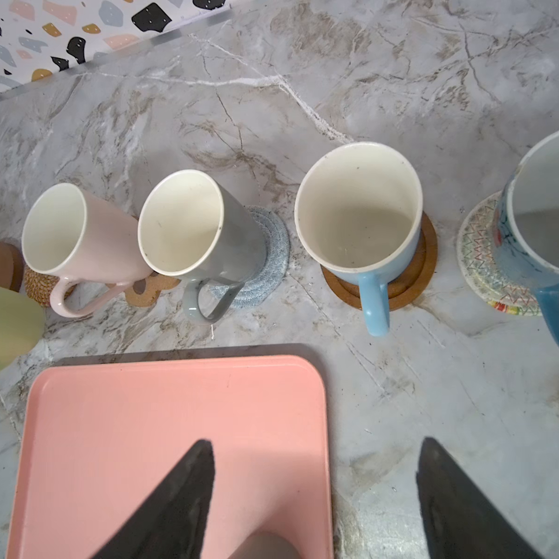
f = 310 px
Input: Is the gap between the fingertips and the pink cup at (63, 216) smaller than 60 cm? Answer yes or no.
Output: yes
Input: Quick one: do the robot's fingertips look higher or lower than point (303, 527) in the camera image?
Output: higher
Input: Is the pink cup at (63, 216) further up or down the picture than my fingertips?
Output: up
